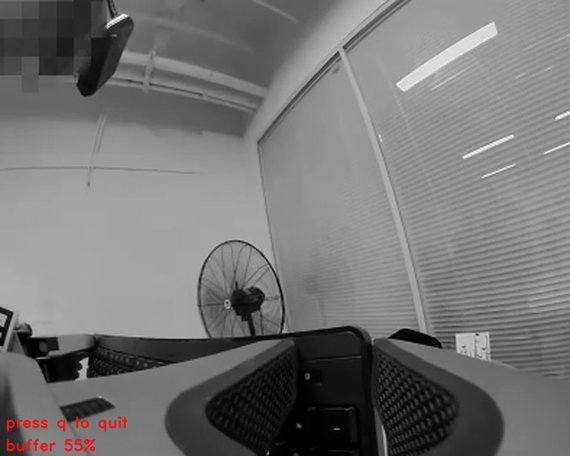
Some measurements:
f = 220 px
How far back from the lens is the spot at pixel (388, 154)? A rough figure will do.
75 cm
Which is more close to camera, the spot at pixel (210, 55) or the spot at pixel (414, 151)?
the spot at pixel (414, 151)
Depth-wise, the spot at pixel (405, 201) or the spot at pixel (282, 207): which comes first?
the spot at pixel (405, 201)
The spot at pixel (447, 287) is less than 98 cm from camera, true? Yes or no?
yes
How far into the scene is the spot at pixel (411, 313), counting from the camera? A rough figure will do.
69 cm
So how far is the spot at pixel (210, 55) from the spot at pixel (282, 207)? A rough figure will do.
169 cm
